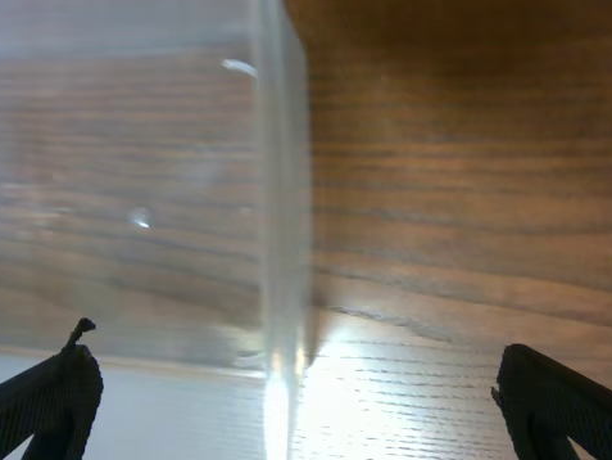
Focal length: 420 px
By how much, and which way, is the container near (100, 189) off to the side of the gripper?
0.101 m left.
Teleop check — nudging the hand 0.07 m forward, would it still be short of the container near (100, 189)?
Yep.
